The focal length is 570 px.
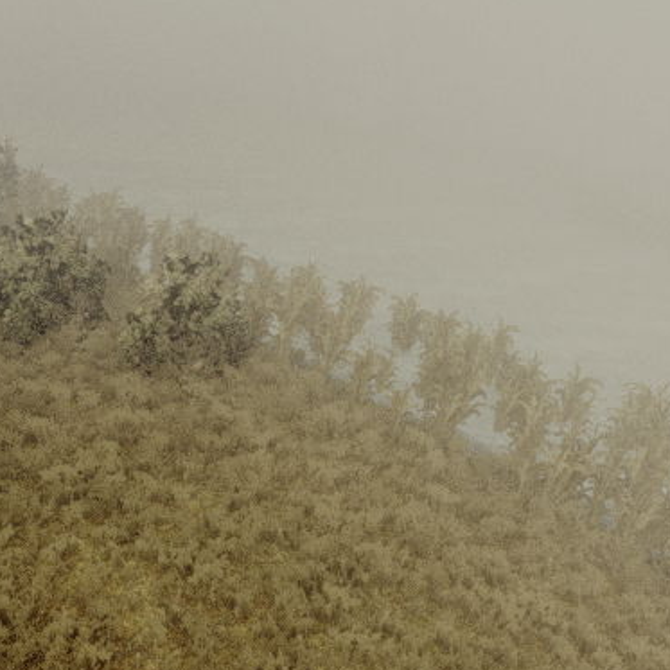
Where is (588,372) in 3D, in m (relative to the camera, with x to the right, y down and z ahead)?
(7.48, 1.08, 18.93)

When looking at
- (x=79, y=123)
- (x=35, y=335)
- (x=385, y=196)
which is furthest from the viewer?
(x=79, y=123)

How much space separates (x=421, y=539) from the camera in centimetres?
978

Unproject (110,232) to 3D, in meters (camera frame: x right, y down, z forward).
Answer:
(-7.20, -3.28, 17.36)

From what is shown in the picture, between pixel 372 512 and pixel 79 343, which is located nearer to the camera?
pixel 372 512

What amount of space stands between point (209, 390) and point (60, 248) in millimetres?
4759

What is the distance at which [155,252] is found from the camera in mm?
18582

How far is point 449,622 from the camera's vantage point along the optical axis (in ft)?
27.9

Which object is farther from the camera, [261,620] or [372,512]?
[372,512]

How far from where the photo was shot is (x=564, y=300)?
25.7 metres

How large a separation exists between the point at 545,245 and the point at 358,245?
13.1 metres

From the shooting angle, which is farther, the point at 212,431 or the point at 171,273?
the point at 171,273

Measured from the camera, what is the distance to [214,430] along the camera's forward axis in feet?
37.8

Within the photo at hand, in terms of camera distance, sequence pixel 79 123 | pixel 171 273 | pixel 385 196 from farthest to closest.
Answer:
pixel 79 123 → pixel 385 196 → pixel 171 273

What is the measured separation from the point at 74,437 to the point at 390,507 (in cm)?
563

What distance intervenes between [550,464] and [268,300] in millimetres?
7453

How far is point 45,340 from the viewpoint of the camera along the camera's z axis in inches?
515

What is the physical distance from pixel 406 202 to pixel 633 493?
3119 cm

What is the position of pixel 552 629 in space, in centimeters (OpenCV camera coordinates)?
(301, 419, 903)

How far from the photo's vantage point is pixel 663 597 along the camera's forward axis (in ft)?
31.7

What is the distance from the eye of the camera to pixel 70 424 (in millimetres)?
10341
